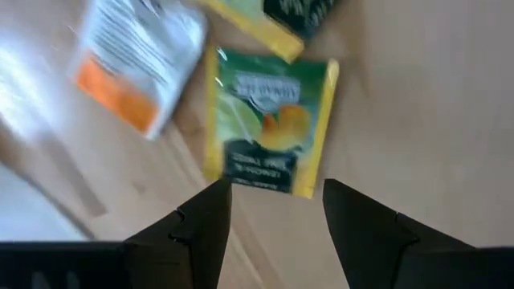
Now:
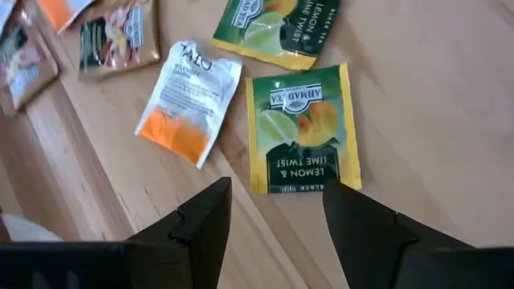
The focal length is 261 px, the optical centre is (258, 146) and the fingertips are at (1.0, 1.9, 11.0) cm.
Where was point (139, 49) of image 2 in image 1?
out of view
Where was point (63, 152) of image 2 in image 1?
out of view
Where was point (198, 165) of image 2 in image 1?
[148, 136]
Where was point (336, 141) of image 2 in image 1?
[299, 149]
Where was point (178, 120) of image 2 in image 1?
[120, 81]
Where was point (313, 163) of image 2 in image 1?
[271, 166]
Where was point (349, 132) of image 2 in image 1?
[317, 142]
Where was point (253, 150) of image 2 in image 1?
[209, 133]
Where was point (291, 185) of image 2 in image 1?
[245, 179]
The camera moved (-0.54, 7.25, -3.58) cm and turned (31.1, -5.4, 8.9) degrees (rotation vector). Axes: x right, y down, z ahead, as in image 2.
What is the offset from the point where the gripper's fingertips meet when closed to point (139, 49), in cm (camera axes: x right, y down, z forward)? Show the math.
In image 1: out of view, so can't triangulate
Depth by eye ≈ 19.8 cm
Right of the camera ≈ -9.1 cm
Down from the camera ≈ -7.5 cm
Offset = (right, down, depth) - fingertips = (-9.1, -7.5, 19.8) - (1.0, 1.9, 11.0) = (-10.1, -9.4, 8.8) cm
If I closed now, would that point be between the fingertips? no
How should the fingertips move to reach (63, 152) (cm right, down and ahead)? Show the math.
In image 1: out of view, so can't triangulate
Depth by eye ≈ 21.2 cm
Right of the camera ≈ -16.0 cm
Down from the camera ≈ 0.5 cm
Offset = (right, down, depth) - fingertips = (-16.0, 0.5, 21.2) - (1.0, 1.9, 11.0) = (-17.0, -1.4, 10.2) cm
If I closed now, would that point be between the fingertips? no
